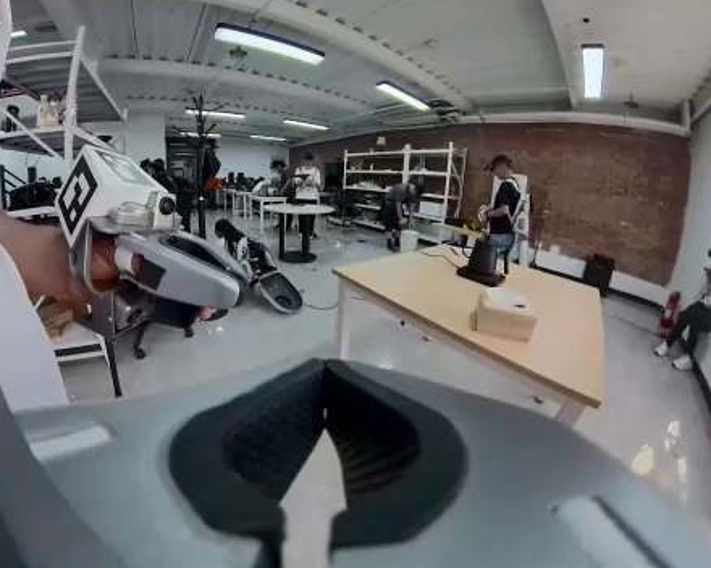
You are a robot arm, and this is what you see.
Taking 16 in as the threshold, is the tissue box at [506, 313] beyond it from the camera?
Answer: Yep.
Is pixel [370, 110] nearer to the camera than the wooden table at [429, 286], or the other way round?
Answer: The wooden table at [429, 286].
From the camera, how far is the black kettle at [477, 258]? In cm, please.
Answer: 105.7 cm.
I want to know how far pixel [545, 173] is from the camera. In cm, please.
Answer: 325.5 cm.
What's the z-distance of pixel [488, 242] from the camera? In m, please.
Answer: 1.027 m.
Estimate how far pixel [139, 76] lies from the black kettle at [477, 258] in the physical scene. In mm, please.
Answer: 5091 mm.
